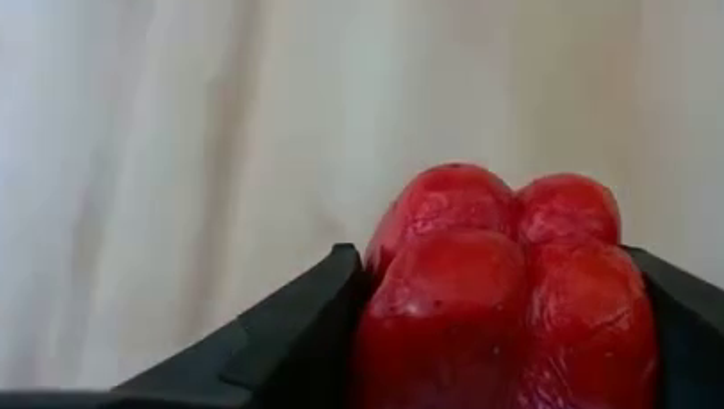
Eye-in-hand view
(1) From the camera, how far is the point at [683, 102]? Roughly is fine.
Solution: About 0.19 m.
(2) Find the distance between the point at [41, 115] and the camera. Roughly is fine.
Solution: About 0.22 m.
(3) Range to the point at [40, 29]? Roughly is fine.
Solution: About 0.22 m.
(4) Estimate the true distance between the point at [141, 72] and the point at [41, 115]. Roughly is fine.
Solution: About 0.04 m.
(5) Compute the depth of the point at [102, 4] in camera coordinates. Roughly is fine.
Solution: About 0.22 m.
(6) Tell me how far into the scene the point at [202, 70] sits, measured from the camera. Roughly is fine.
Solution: About 0.21 m.
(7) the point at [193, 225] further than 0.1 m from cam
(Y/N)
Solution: Y.
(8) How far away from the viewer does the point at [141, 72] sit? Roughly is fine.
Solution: About 0.21 m.
